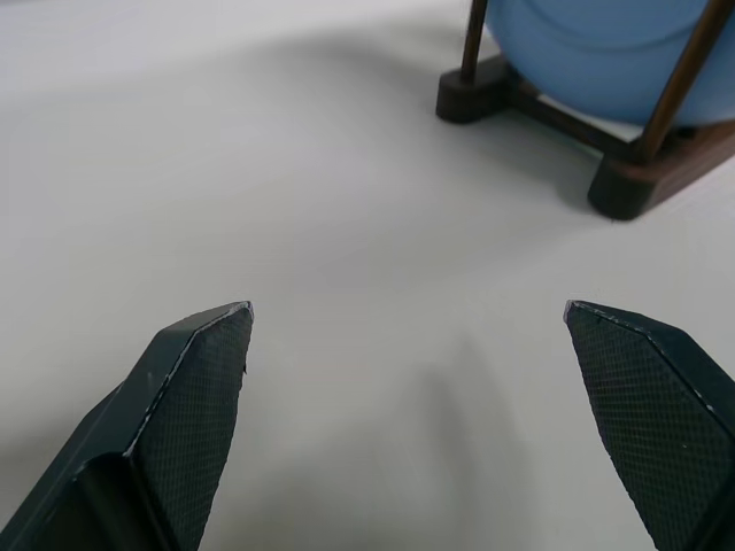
**Which has the lower depth value, the point at (632, 354) or the blue plate at pixel (608, 56)?**
The point at (632, 354)

**distance from camera to the point at (470, 468) (centimeters)?**
About 11.4 cm

**What's the z-distance of the point at (649, 355) from the camera (centimeters)?**
About 7.3 cm

**Work out how far the point at (137, 465) is from the camera's viewpoint. [centimeters]**
About 5.7 cm

**Measure how far the blue plate at pixel (608, 56) and the point at (137, 465) are from each other. [centimeters]**
About 20.2 cm

**How far is the point at (494, 447) from me, looking through this camera (centimeters)?**
About 11.8 cm

**how far away is the point at (198, 356) from the point at (470, 468)
[centimeters]**
About 7.6 cm

